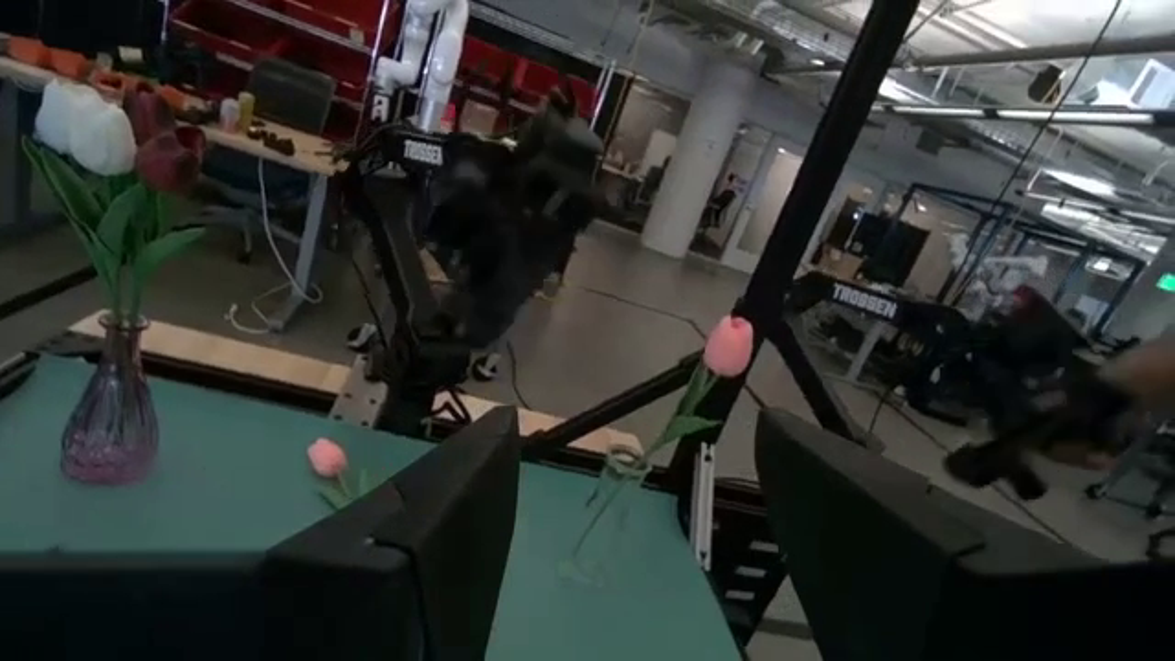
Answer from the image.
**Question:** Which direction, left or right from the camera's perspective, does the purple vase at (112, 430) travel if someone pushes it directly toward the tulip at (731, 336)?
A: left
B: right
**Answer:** B

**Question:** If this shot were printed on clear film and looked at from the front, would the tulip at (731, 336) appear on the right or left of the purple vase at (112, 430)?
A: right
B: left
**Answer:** A

